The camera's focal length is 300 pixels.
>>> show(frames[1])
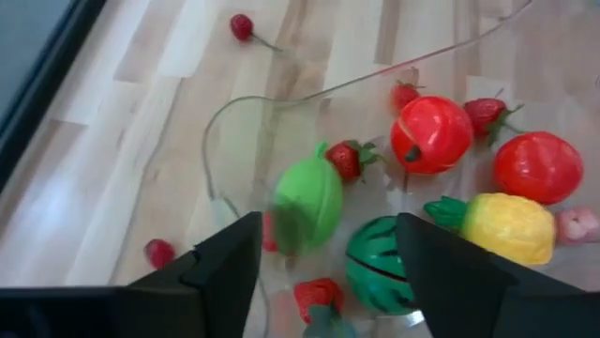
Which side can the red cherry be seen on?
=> left
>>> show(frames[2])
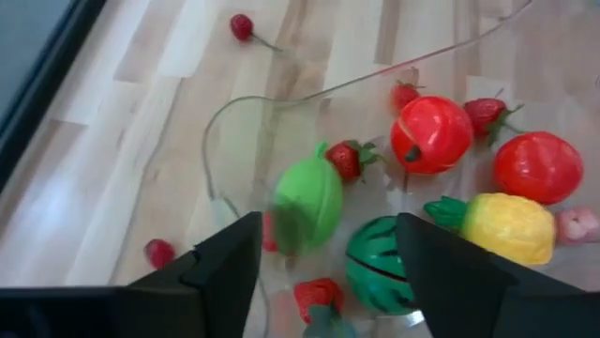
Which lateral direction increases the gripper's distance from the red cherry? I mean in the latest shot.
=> right
